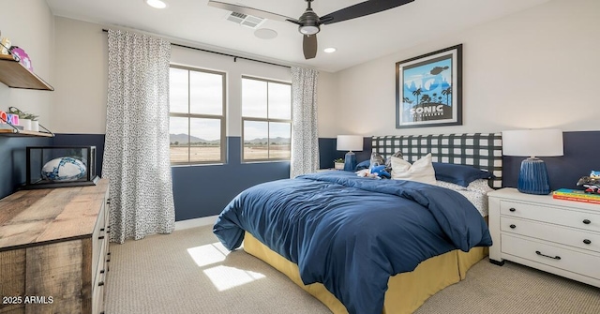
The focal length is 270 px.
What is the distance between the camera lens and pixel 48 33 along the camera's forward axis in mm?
2758

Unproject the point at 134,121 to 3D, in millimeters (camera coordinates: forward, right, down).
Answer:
(3289, -2021, -435)

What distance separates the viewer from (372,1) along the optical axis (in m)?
2.14

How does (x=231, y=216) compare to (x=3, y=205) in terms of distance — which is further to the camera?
(x=231, y=216)

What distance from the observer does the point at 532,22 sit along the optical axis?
2803mm

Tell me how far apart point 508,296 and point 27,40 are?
14.0 ft

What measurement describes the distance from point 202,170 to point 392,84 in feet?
10.4

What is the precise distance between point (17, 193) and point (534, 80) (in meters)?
4.64

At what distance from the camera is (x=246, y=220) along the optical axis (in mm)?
2555

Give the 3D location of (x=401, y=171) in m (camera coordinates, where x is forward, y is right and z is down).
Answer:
(3.27, 1.23, 0.17)

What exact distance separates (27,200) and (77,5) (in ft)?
7.26

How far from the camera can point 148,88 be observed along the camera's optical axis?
11.0ft

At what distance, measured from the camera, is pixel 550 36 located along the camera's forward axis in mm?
2688

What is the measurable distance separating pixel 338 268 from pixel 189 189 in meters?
2.84

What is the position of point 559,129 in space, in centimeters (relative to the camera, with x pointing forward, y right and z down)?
(241, 232, -24)

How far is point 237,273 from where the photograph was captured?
2.45 meters

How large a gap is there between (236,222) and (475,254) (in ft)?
7.74

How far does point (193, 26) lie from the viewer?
3.26m

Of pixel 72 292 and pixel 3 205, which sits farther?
pixel 3 205

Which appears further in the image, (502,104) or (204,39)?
(204,39)

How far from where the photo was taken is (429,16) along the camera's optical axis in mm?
2992

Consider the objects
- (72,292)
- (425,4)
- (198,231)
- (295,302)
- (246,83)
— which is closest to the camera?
(72,292)

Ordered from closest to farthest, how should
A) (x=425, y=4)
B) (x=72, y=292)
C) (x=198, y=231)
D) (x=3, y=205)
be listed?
1. (x=72, y=292)
2. (x=3, y=205)
3. (x=425, y=4)
4. (x=198, y=231)
